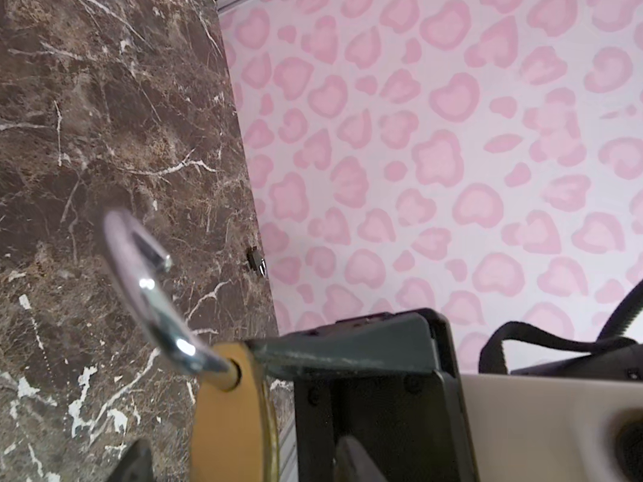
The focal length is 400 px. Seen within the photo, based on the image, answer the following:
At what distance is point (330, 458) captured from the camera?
0.17m

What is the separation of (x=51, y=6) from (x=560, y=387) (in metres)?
0.44

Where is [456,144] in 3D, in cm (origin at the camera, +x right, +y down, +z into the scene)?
(21.0, -14.9, 71.6)

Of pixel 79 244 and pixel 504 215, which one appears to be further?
pixel 504 215

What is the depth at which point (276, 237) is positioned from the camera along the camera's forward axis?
2.627ft

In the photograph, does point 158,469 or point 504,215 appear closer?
point 158,469

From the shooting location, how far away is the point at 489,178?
0.71 m

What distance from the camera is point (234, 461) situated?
0.300 feet

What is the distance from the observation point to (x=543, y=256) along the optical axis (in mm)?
712

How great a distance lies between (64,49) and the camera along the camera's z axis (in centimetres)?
33.1

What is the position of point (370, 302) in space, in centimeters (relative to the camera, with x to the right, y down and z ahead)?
(8.1, 10.5, 77.7)

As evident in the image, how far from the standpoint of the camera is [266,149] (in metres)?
0.78

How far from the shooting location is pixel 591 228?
2.283ft

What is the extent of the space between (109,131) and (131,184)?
5.5 cm

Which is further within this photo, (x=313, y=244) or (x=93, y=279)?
(x=313, y=244)

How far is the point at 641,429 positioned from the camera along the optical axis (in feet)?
0.43

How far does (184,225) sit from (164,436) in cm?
22.2

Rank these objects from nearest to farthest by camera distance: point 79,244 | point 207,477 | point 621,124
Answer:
1. point 207,477
2. point 79,244
3. point 621,124

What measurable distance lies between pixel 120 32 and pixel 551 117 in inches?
24.54

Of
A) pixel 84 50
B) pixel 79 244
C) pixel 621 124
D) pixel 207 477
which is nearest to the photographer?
pixel 207 477

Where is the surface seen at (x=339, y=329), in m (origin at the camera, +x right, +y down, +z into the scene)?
(0.005, 0.031, 0.159)

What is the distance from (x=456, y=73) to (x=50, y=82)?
1.980 feet

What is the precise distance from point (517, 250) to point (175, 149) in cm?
55.4
